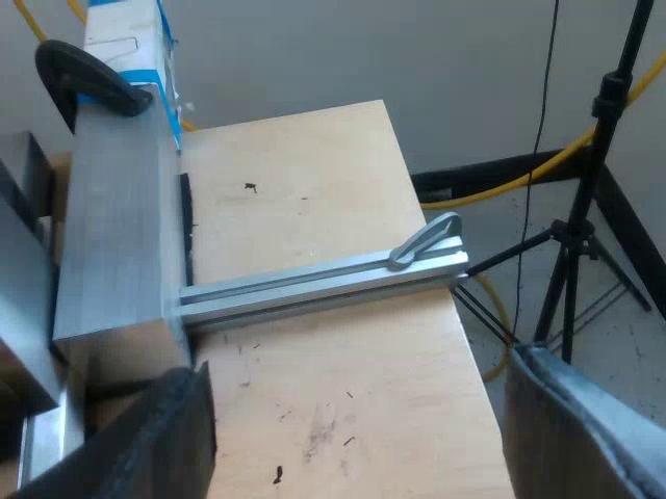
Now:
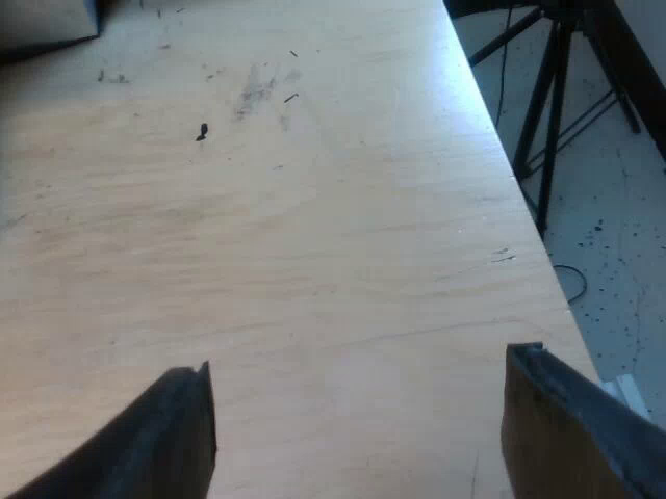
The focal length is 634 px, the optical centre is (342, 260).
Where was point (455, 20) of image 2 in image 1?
[471, 197]
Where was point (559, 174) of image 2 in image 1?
[576, 350]
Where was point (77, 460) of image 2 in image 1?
on the gripper
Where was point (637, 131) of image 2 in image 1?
[648, 309]
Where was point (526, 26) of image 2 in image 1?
[538, 242]
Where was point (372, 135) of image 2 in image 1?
[417, 483]
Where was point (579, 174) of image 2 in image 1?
[594, 350]
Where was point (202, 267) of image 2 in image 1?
out of view
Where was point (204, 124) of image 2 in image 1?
[279, 466]
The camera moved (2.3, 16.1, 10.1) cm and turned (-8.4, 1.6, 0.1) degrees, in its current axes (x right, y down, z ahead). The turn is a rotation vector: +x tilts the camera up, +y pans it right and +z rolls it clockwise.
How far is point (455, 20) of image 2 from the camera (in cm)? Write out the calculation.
In image 1: (471, 197)
Lens distortion: small
Without the rotation = (471, 197) rotated by (8.4, -1.6, -0.1) degrees = (456, 101)
Parallax in y = 101 - 20 = 81 px
Pixels from centre = 101 - 260 = -159 px
Depth = (focal length * move down - pixels from centre * move ahead) / parallax = (634 * 16.1 - (-159) * 10.1) / 81 = (10207.4 - (-1605.9)) / 81 = 11813.3 / 81 = 145.8 cm
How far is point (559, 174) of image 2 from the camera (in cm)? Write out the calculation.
In image 1: (576, 350)
Lens distortion: small
Without the rotation = (576, 350) rotated by (8.4, -1.6, -0.1) degrees = (554, 256)
Parallax in y = 256 - 174 = 82 px
Pixels from centre = 256 - 260 = -4 px
Depth = (focal length * move down - pixels from centre * move ahead) / parallax = (634 * 16.1 - (-4) * 10.1) / 82 = (10207.4 - (-40.4)) / 82 = 10247.8 / 82 = 125.0 cm
